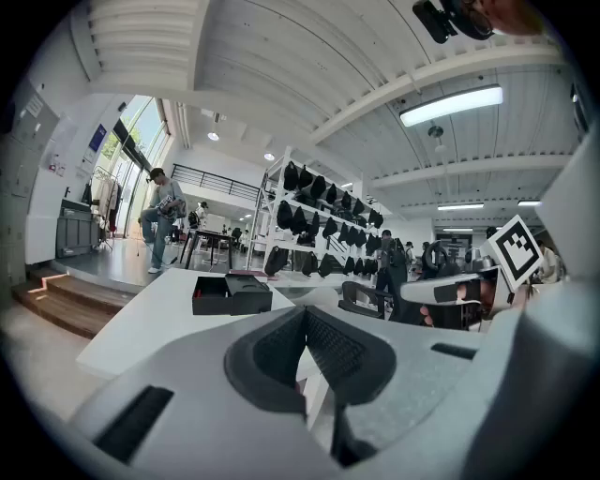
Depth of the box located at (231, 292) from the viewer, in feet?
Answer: 1.4
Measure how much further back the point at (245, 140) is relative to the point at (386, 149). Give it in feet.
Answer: 10.7
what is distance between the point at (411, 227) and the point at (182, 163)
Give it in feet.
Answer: 32.2
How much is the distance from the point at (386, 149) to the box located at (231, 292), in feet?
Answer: 9.7
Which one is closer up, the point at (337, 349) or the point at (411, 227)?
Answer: point at (337, 349)
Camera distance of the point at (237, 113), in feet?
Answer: 4.7
